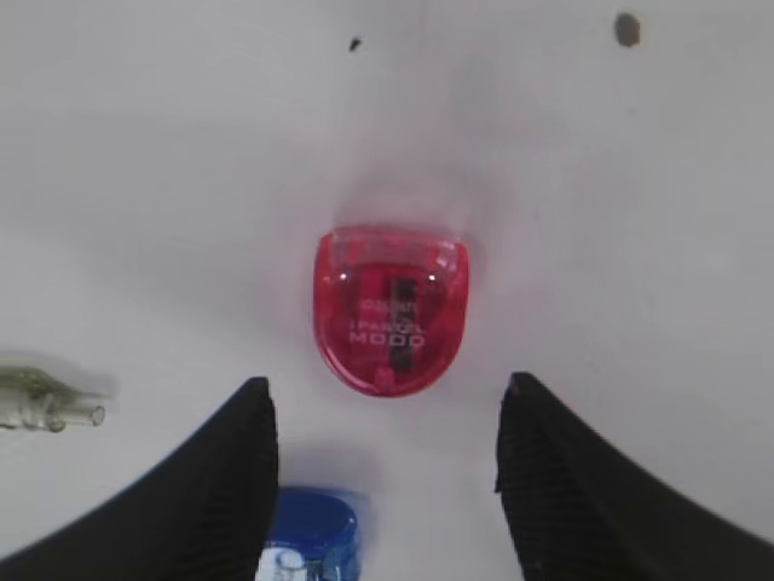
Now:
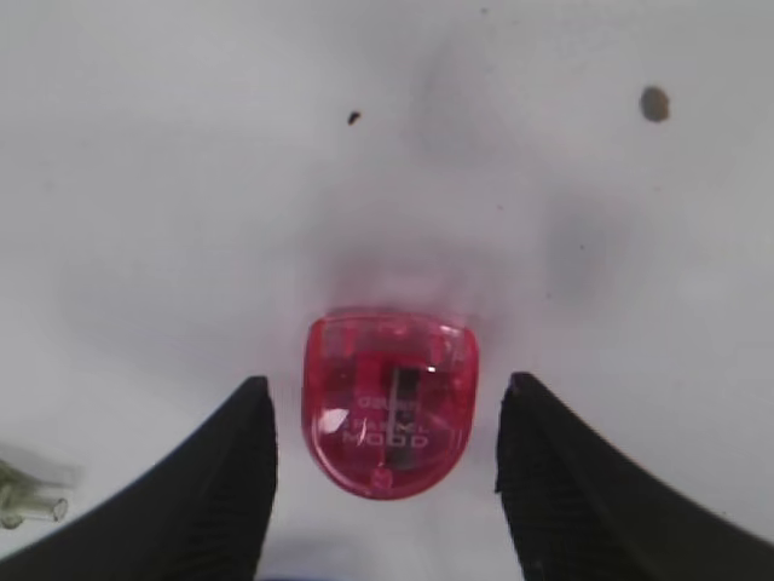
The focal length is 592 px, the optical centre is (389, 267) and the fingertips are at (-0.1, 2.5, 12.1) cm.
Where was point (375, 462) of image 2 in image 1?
[378, 362]
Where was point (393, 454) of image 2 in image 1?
[394, 353]
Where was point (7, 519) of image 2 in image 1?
[52, 424]
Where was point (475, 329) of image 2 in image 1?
[467, 243]
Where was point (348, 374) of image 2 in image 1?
[354, 282]
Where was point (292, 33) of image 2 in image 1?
out of view
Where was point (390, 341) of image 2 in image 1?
[391, 254]
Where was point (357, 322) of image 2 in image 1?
[361, 237]
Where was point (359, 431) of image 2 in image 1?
[364, 331]
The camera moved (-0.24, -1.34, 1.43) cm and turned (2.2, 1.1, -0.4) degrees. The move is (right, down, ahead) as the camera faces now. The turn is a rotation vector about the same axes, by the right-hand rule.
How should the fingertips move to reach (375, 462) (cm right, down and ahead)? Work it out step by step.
In image 1: (378, 362)
Lens distortion: small
With the camera's turn undone = (378, 362) rotated by (-2.2, -1.1, 0.4) degrees = (366, 385)
Shift in y = 385 - 462 = -77 px
Pixels from centre = 385 - 267 = 118 px
Depth = (focal length * move down - pixels from centre * move ahead) / shift = (592 * (-1.34) - 118 * 1.43) / (-77) = (-793.28 - 168.74) / (-77) = -962.02 / (-77) = 12.5 cm
Right of the camera = (x - centre x) * depth / focal length = (375 - 389) * 12.5 / 592 = -0.3 cm
Down from the camera = (y - centre y) * depth / focal length = (462 - 267) * 12.5 / 592 = 4.1 cm
Offset = (right, down, depth) - fingertips = (-0.3, 4.1, 12.5) - (-0.1, 2.5, 12.1) = (-0.2, 1.6, 0.4) cm
If I closed now, would that point be between the fingertips? maybe
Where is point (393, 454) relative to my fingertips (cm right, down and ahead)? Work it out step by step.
In image 1: (394, 353)
Lens distortion: small
With the camera's turn undone = (394, 353) rotated by (-2.2, -1.1, 0.4) degrees = (382, 376)
Shift in y = 376 - 454 = -78 px
Pixels from centre = 376 - 267 = 109 px
Depth = (focal length * move down - pixels from centre * move ahead) / shift = (592 * (-1.34) - 109 * 1.43) / (-78) = (-793.28 - 155.87) / (-78) = -949.15 / (-78) = 12.2 cm
Right of the camera = (x - centre x) * depth / focal length = (393 - 389) * 12.2 / 592 = 0.1 cm
Down from the camera = (y - centre y) * depth / focal length = (454 - 267) * 12.2 / 592 = 3.9 cm
Offset = (right, down, depth) - fingertips = (0.1, 3.9, 12.2) - (-0.1, 2.5, 12.1) = (0.2, 1.4, 0.1) cm
If I closed now, would that point be between the fingertips? maybe
